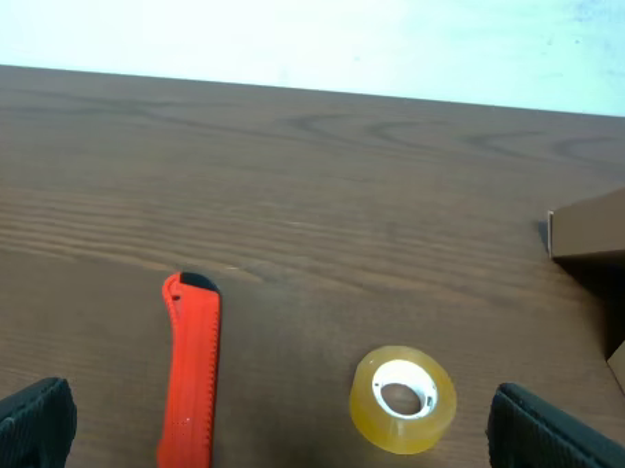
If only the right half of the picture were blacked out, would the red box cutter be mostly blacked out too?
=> No.
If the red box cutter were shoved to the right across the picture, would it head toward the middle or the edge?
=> The middle.
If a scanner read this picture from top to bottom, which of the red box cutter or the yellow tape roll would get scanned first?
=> The red box cutter.
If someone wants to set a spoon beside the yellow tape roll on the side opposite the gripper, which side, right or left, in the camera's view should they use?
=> Right.
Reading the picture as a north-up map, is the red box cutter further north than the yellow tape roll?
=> Yes.
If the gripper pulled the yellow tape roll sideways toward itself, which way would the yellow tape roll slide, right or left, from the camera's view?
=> Left.
